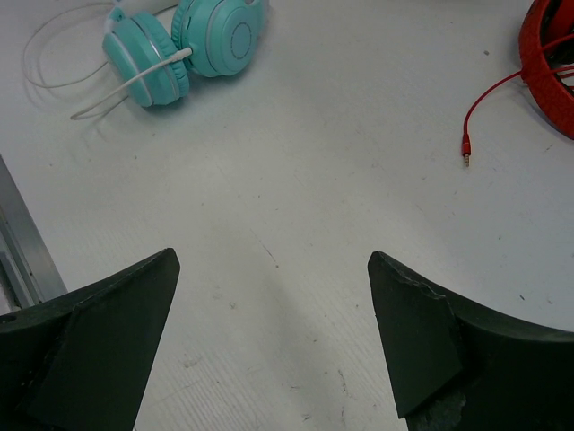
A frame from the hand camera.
Prompt: From the camera's perspective, should a hand pushing the ear cup at (138, 42) sideways toward the gripper start on its left or right side?
Response: left

Prompt: If each half of the frame held a separate inventory, which half's inventory, right or left, would contain the ear cup at (138, 42)?
Response: left

